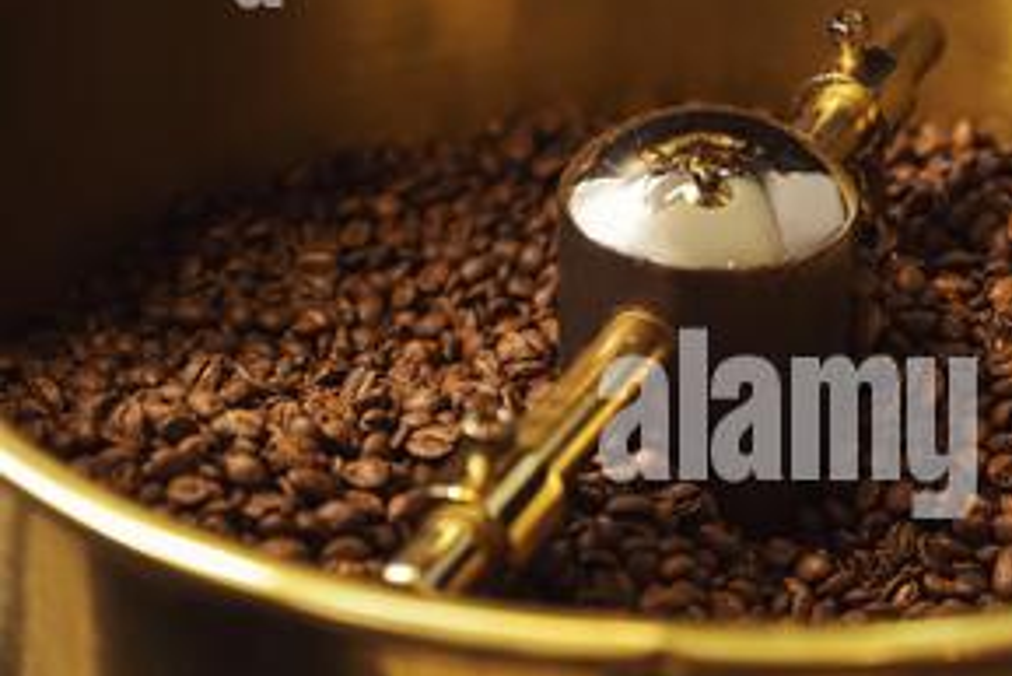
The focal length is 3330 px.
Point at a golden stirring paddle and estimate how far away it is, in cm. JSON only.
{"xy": [677, 271], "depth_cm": 85.9}
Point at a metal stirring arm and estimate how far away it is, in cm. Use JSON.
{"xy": [586, 397], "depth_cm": 80.5}
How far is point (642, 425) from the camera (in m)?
0.874
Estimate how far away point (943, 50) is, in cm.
101.5
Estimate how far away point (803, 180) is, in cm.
88.9
